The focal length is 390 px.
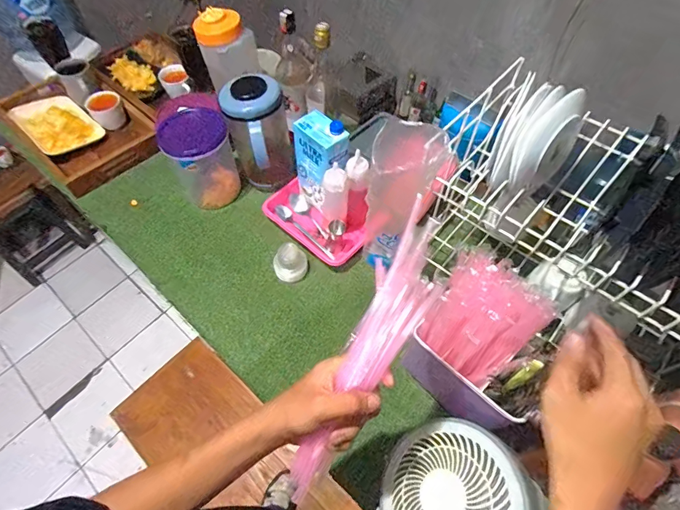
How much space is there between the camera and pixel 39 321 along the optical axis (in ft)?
5.574

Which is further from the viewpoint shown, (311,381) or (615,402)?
(311,381)

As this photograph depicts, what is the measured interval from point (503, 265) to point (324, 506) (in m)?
1.054

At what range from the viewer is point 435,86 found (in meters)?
2.006

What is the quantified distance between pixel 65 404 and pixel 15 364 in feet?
1.077

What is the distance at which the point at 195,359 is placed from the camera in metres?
1.398

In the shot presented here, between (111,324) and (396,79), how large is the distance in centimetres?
191.3

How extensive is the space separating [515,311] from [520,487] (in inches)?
7.95

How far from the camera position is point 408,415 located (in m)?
0.624

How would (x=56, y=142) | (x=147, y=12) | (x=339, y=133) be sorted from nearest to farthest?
(x=339, y=133), (x=56, y=142), (x=147, y=12)

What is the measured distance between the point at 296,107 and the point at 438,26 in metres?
1.380

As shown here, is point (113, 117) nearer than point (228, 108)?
No

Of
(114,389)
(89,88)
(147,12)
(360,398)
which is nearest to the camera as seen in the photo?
(360,398)

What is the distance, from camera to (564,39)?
1.477 metres

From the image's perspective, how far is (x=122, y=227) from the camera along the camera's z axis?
822 millimetres

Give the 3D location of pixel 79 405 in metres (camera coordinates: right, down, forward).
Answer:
(-1.086, 0.625, 1.548)

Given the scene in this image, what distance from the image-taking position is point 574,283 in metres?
0.620

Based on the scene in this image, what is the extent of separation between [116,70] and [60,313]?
3.980 feet

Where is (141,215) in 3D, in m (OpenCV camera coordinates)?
(-0.447, -0.089, 0.847)

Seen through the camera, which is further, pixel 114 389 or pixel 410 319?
pixel 114 389

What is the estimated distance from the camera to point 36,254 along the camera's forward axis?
1.855m

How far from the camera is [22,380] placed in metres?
1.635

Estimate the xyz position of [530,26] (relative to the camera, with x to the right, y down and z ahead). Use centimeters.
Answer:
(74.7, -90.0, 156.6)
